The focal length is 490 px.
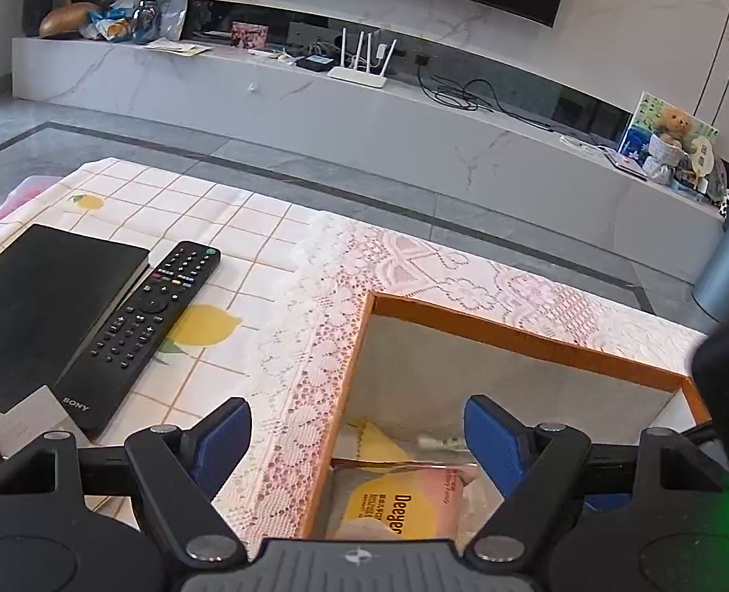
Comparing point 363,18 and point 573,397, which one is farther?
point 363,18

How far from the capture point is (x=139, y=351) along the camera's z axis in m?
0.317

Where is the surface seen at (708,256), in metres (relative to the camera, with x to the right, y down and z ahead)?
(1.307, -0.144, 1.526)

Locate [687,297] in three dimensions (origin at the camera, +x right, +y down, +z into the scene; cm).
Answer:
(118.6, 0.9, 151.6)

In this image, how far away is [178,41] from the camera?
1.644 metres

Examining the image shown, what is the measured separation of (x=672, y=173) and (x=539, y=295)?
4.830ft

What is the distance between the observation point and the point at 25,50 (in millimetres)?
1609

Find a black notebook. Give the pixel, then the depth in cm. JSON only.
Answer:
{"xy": [27, 310], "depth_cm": 31.7}

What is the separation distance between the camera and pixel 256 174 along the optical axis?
1499 mm

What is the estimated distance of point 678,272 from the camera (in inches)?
62.57

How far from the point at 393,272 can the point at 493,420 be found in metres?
0.366

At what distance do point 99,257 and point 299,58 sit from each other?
1.497m

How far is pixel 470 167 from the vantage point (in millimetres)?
1580

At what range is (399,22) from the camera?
1.572 m

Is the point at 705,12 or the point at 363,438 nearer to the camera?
the point at 363,438

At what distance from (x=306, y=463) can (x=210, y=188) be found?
1.207 feet

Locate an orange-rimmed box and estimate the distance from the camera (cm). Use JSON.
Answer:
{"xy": [520, 337], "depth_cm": 25.9}

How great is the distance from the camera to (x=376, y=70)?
1.624 metres

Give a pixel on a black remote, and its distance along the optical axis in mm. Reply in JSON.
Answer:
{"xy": [145, 337], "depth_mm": 328}
